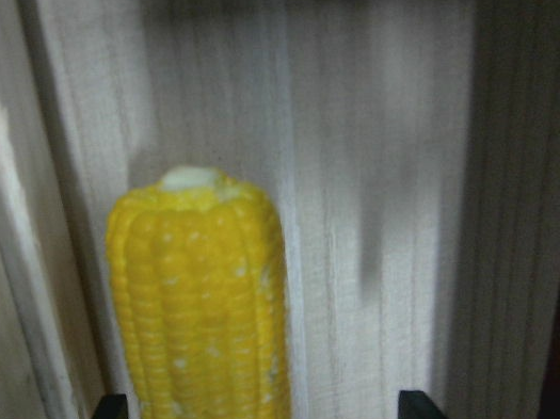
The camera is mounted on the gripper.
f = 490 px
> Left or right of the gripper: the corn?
Left.
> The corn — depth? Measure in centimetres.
13cm.
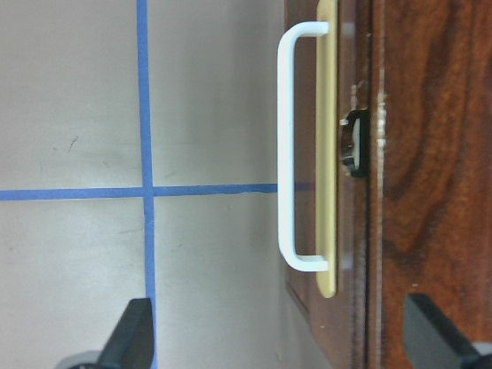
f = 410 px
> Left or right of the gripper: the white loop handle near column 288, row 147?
Right.
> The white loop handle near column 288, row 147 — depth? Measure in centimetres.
27cm.
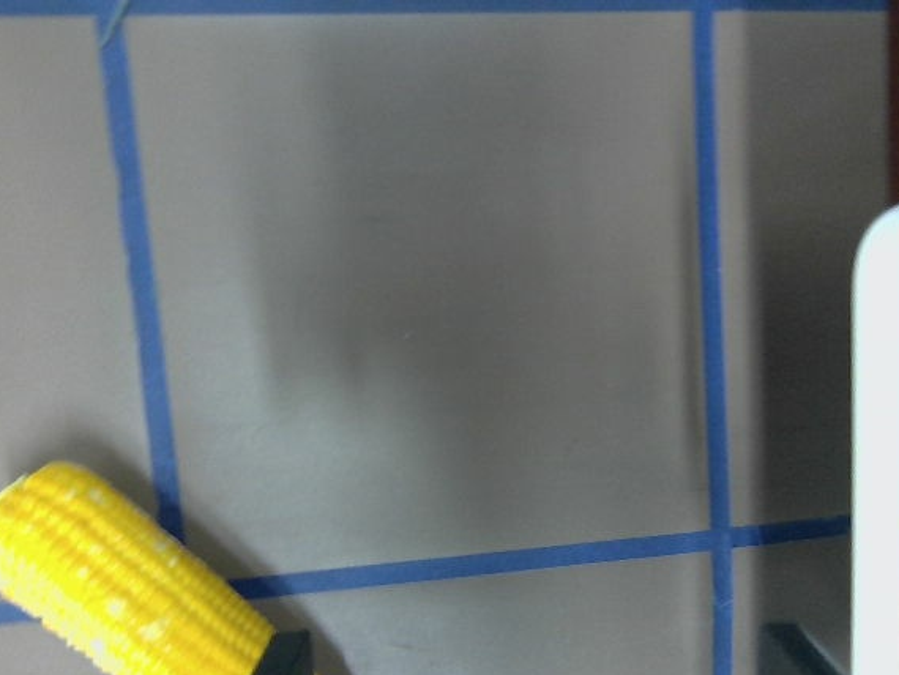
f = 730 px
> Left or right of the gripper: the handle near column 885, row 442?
Right.
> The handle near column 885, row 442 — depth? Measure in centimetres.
18cm.
